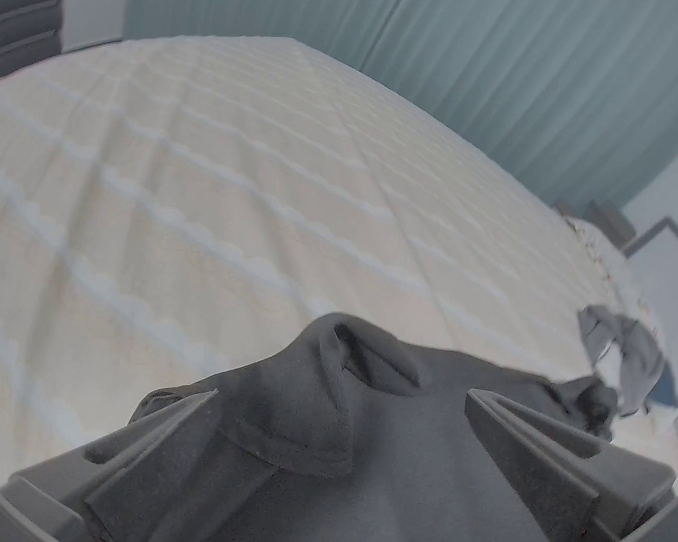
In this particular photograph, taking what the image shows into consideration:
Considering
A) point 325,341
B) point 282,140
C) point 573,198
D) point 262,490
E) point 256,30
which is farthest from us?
point 573,198

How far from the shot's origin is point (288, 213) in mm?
239

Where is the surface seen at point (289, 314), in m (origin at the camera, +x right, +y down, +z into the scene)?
(-0.034, 0.030, 0.181)

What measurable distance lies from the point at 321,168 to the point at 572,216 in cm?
161.3

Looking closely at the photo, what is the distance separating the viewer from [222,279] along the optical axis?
0.572 feet

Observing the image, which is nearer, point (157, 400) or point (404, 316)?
point (157, 400)

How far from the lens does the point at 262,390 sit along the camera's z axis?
0.433 feet

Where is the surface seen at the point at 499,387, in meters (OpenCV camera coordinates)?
(0.151, 0.110, 0.216)

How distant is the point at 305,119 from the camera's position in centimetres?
38.0

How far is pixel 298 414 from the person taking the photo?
13.5 cm

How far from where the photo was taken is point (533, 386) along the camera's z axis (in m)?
0.232

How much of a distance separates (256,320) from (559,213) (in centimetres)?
176.0

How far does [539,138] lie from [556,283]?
1053mm

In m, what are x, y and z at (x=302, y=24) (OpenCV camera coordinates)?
(-0.179, -1.174, 0.979)

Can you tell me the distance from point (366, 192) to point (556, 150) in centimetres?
141.2

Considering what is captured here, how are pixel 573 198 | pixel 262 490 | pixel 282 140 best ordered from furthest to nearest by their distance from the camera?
pixel 573 198
pixel 282 140
pixel 262 490

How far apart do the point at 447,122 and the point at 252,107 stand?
115.7cm

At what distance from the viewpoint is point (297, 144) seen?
322 millimetres

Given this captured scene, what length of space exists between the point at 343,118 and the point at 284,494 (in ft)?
1.718

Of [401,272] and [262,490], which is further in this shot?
[401,272]

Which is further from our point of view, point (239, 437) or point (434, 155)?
point (434, 155)

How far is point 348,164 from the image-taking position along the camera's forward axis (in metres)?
0.342

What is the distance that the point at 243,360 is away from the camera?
150 millimetres
